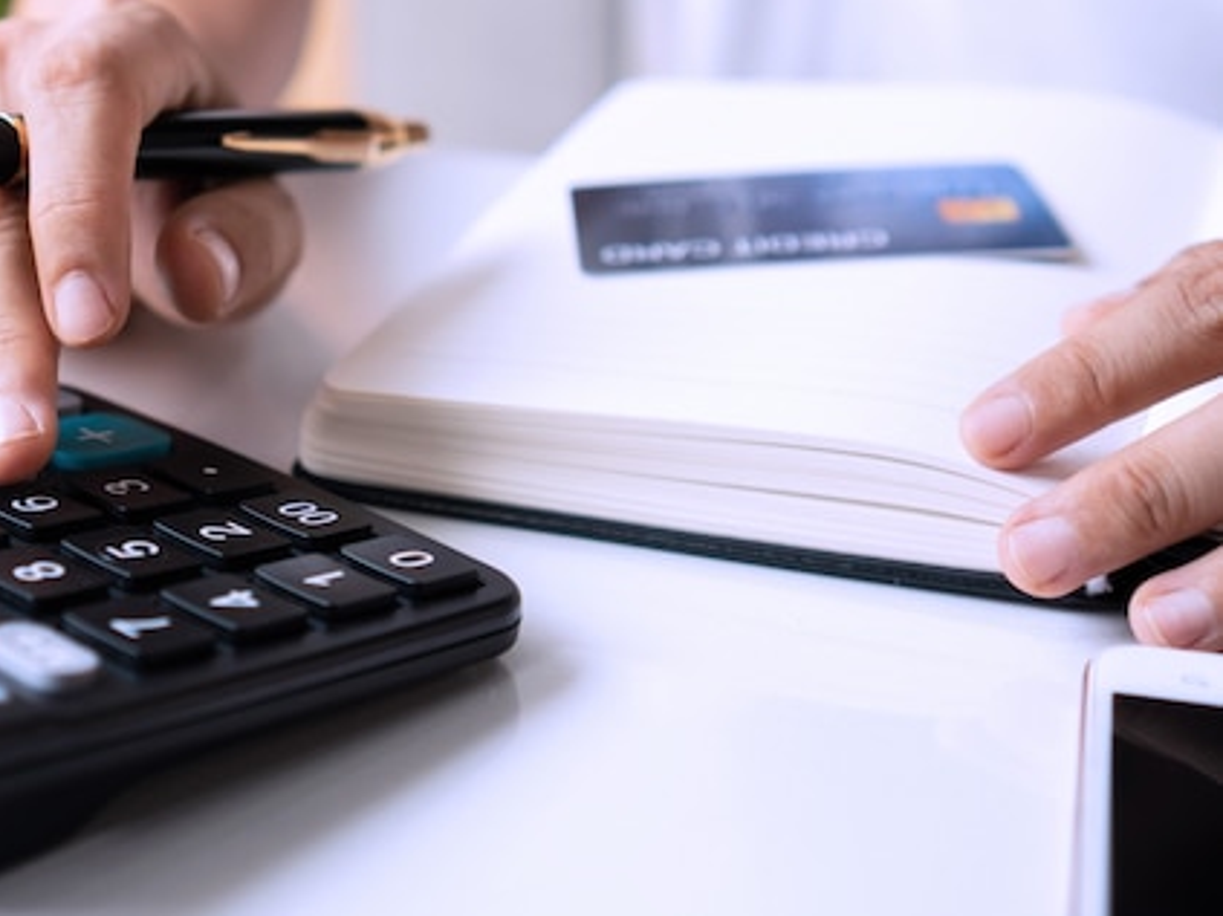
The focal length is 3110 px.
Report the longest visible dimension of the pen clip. 40 mm
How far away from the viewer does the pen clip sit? 606 mm
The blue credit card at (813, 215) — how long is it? 90 mm
